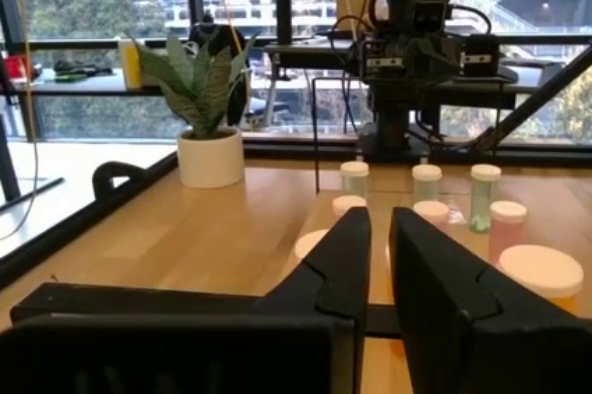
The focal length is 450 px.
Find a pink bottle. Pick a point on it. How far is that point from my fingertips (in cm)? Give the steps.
Where the fingertips would meet: pixel (382, 232), depth: about 11.0 cm
Pink bottle: pixel (508, 213), depth: about 33.7 cm
Ahead = object depth - fingertip depth = 33.7 - 11.0 = 22.7 cm
Right of the fingertips: about 11.6 cm
Down from the fingertips: about 2.6 cm
Distance = sqrt(ahead^2 + right^2 + down^2) = sqrt(22.7^2 + 11.6^2 + 2.6^2) = 25.6 cm
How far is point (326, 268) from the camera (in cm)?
7.2
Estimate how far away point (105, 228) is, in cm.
55.9
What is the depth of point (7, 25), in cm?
306.0
